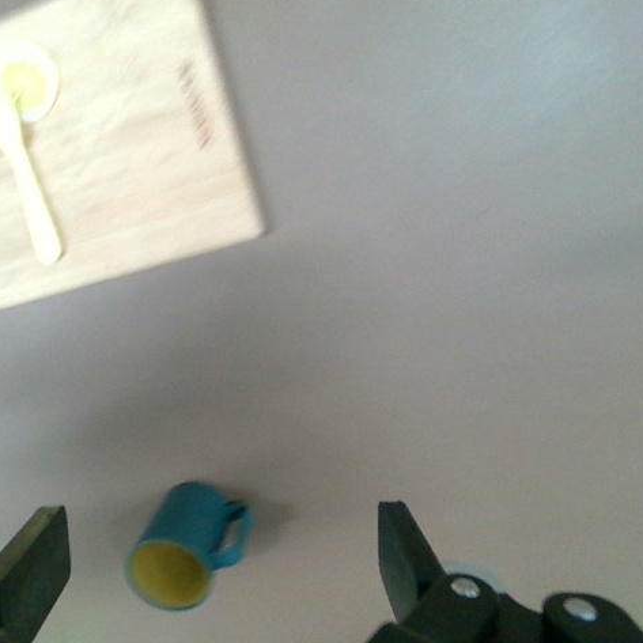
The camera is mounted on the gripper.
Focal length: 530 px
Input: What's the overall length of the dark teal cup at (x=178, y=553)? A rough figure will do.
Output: Roughly 12 cm
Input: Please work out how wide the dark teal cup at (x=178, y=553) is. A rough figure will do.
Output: Roughly 8 cm
